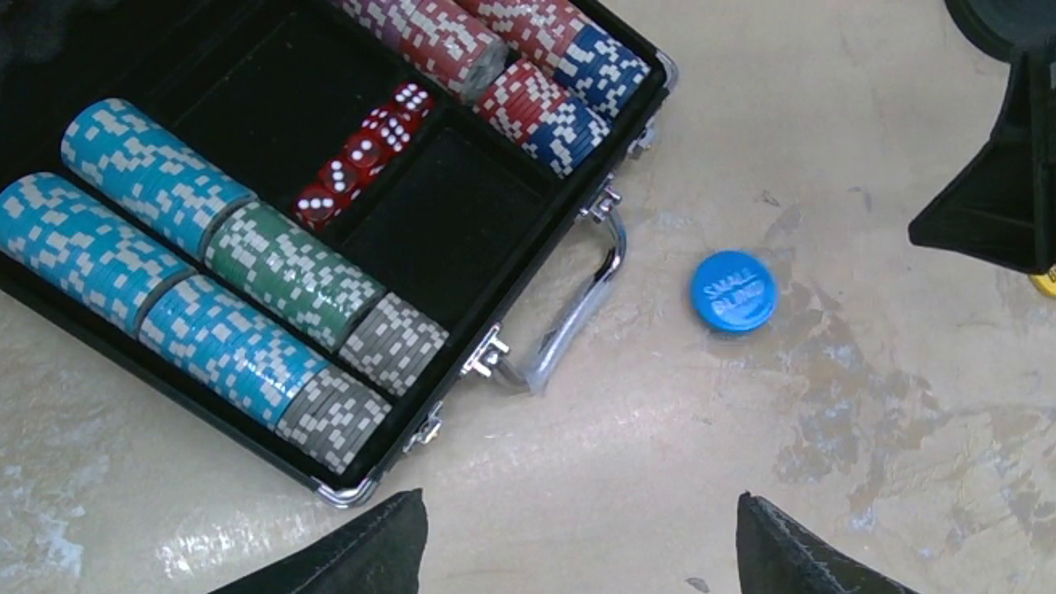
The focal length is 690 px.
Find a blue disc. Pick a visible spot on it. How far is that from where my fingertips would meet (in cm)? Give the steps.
Where the fingertips would meet: pixel (580, 506), depth ~ 14.8 cm
Blue disc: pixel (733, 280), depth ~ 39.9 cm
Ahead = object depth - fingertip depth = 39.9 - 14.8 = 25.1 cm
Right of the fingertips ~ 7.4 cm
Down from the fingertips ~ -8.8 cm
Straight-line distance = sqrt(ahead**2 + right**2 + down**2) = sqrt(25.1**2 + 7.4**2 + (-8.8)**2) = 27.6 cm
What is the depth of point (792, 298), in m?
0.43
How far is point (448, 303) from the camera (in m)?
0.36
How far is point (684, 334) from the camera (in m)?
0.40
